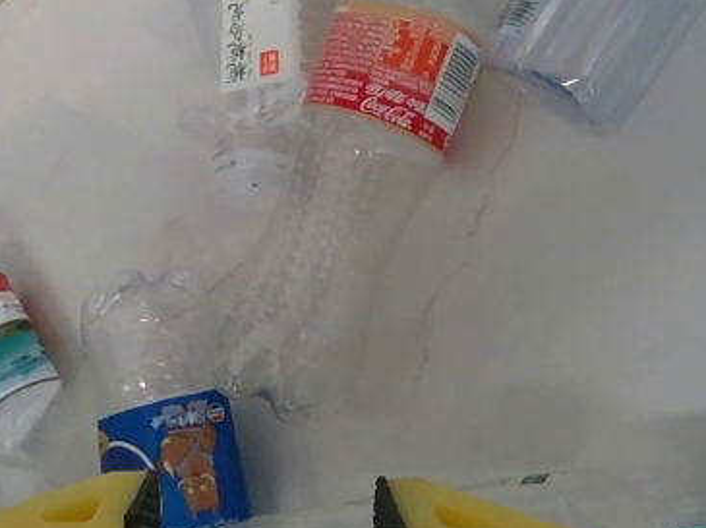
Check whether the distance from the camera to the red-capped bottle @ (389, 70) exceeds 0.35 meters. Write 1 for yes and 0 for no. 0
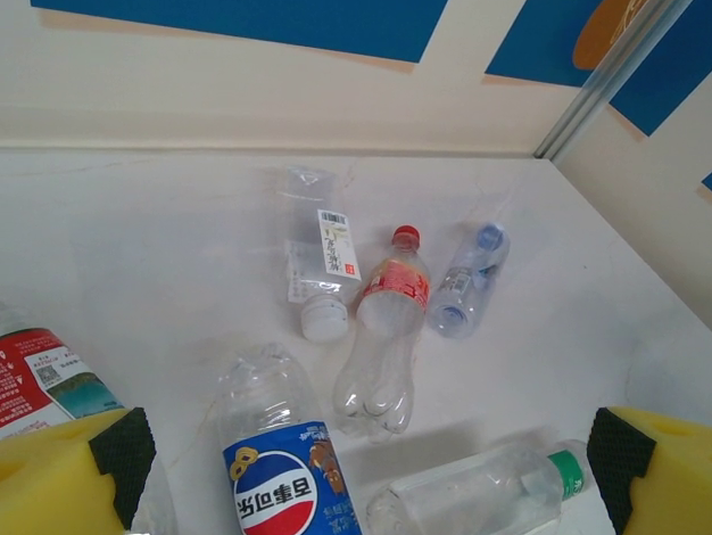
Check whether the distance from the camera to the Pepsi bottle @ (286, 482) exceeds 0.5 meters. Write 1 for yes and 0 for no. 0
